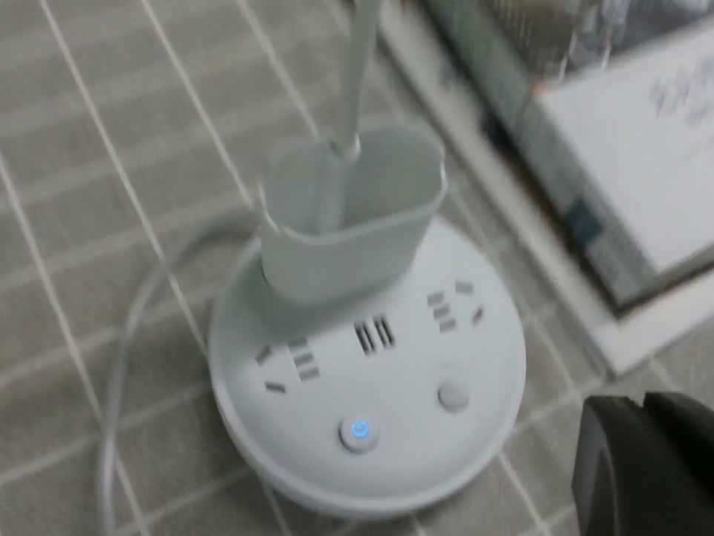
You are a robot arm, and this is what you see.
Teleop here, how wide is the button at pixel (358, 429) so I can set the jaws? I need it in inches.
0.6 in
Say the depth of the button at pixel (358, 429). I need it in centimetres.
27.6 cm
